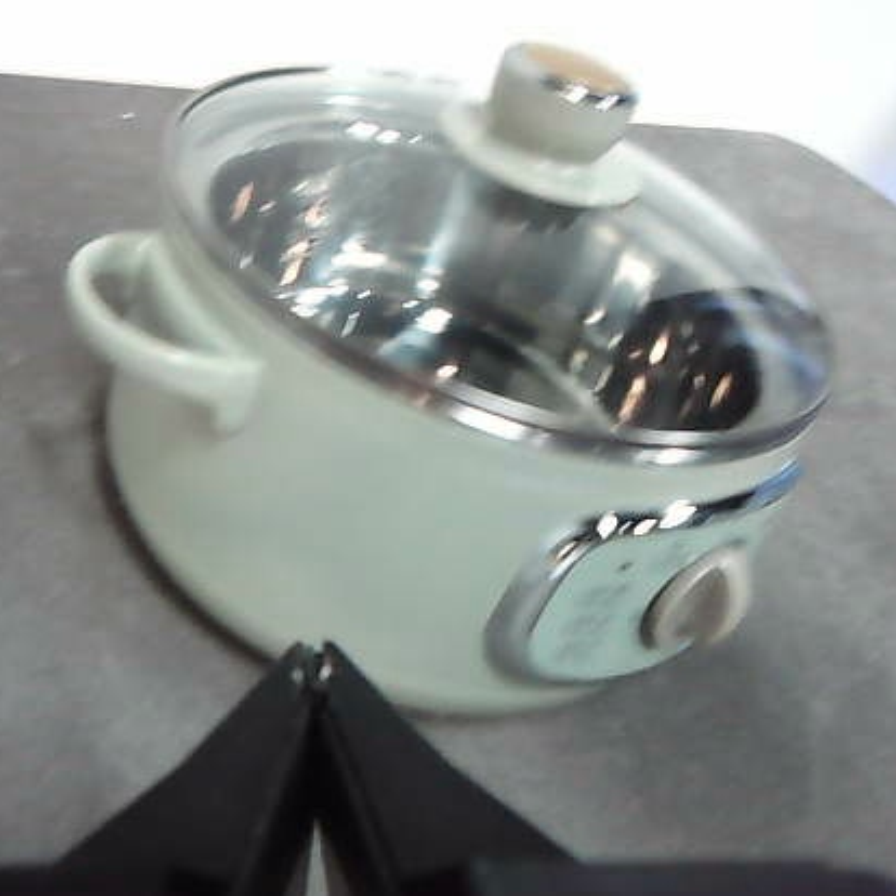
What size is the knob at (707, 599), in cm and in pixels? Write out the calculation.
True span ≈ 3.6 cm
Opposite edges: (640, 633), (749, 579)
Apparent span = sqrt((749 - 640)^2 + (633 - 579)^2) = 122 px
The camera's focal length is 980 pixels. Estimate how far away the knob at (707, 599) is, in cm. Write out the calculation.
Distance from the camera = focal length * true span / apparent span = 980 * 3.6 / 122 = 28.9 cm
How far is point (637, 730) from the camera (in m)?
0.379
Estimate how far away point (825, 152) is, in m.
1.095
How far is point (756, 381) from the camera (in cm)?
34.2
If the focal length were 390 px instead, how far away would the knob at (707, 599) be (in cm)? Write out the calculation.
Distance from the camera = focal length * true span / apparent span = 390 * 3.6 / 122 = 11.5 cm
